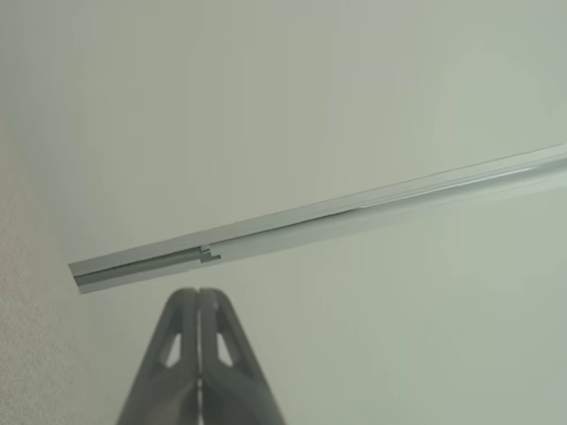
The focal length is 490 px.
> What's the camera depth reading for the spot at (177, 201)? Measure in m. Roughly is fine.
Looks like 0.75 m.
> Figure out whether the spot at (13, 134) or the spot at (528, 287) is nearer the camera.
The spot at (13, 134) is in front.
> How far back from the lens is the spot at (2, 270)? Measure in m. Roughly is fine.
Maybe 0.28 m.
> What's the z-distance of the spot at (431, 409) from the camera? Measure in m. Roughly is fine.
About 1.08 m.
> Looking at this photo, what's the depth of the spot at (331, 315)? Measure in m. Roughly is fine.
Around 0.91 m.
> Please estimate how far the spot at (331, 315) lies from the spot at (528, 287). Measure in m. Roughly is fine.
Somewhere around 0.37 m.
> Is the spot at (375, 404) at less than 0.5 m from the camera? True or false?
False.
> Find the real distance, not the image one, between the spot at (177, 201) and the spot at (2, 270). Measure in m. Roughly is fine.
About 0.47 m.
